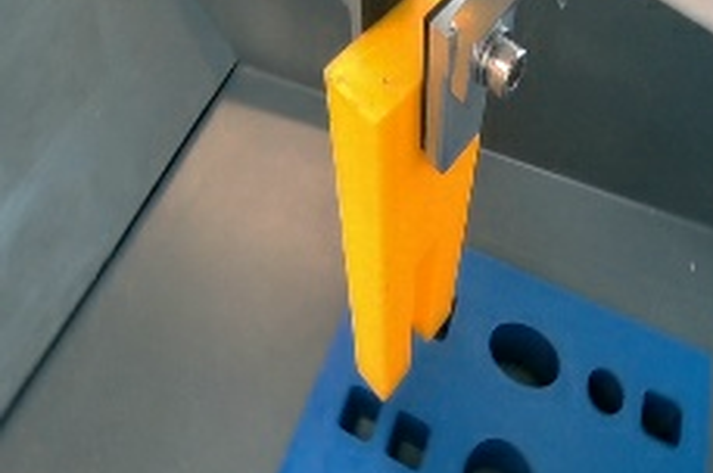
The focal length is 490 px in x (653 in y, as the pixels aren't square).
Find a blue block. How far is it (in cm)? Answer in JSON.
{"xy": [552, 446], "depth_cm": 28.8}
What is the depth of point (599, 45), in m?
0.376
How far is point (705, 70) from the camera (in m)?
0.352
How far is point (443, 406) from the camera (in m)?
0.303
